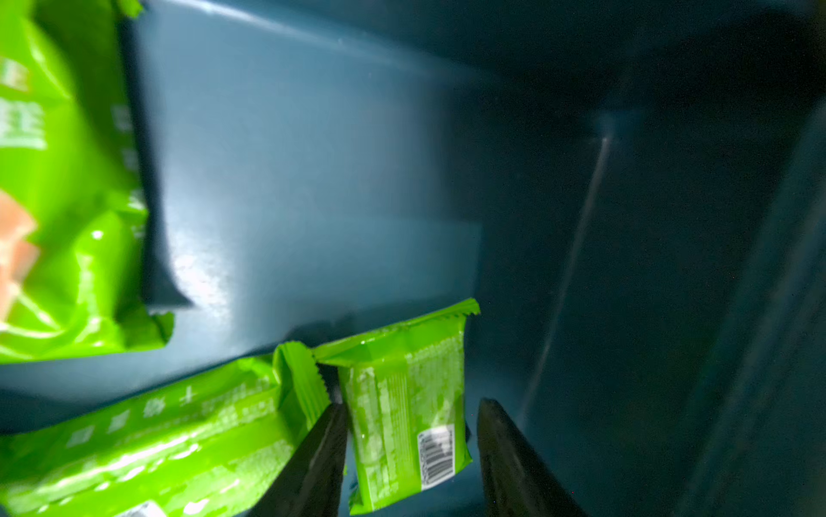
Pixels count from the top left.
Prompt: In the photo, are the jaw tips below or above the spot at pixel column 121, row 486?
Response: Above.

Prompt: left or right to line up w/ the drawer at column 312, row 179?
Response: Left.

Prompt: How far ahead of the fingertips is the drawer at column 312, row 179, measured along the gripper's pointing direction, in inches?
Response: 0.8 in.

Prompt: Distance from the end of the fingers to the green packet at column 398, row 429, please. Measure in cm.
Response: 0.7 cm.

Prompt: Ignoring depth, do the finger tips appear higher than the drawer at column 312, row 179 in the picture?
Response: No.

